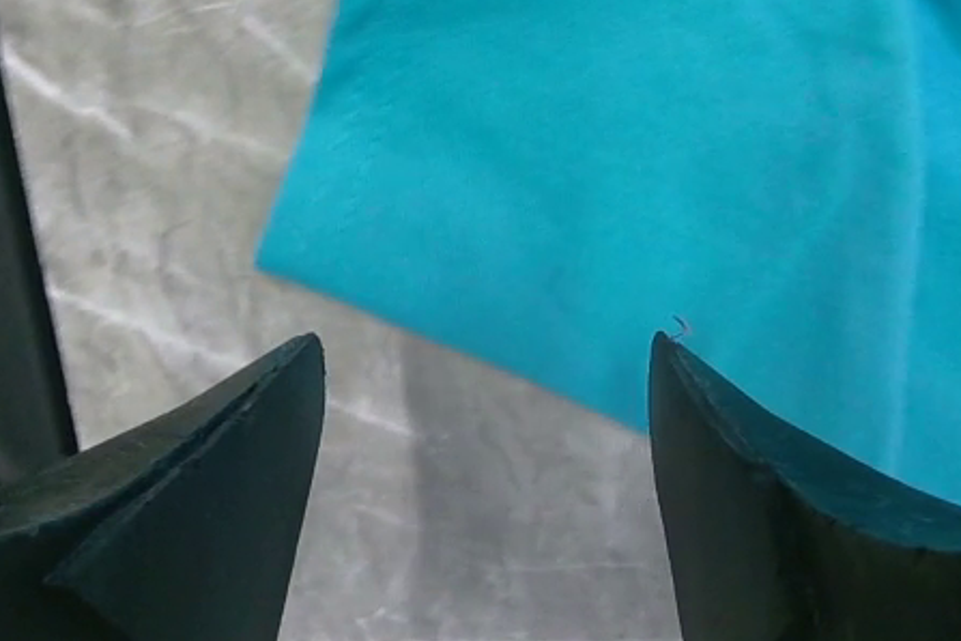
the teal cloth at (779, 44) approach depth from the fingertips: 5.2 cm
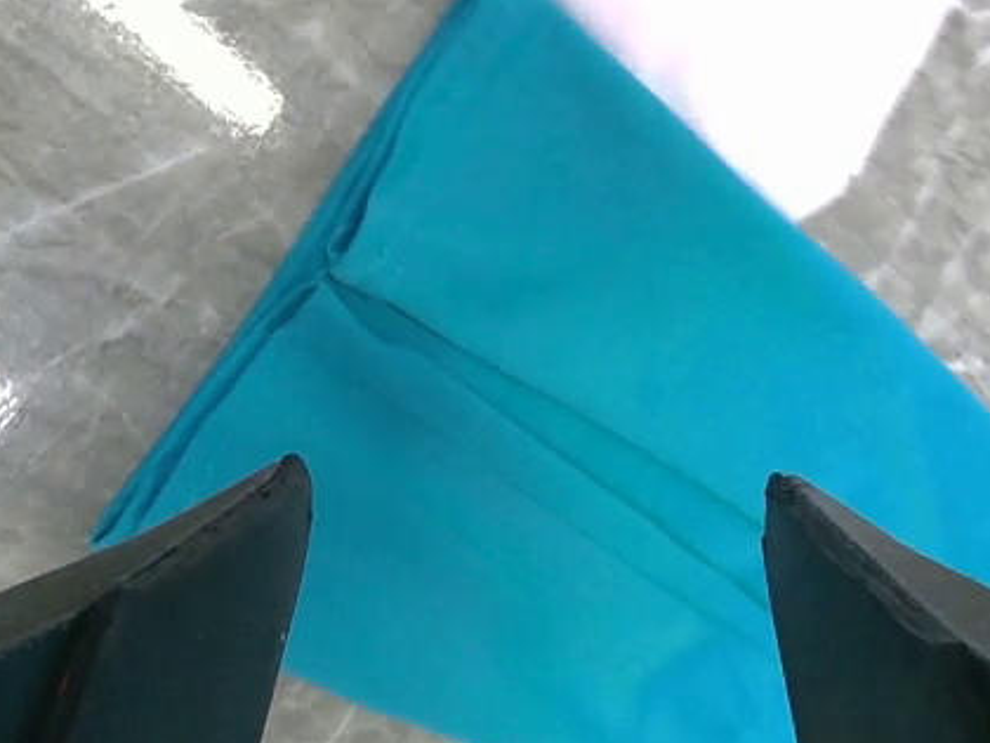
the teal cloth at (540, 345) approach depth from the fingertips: 12.5 cm
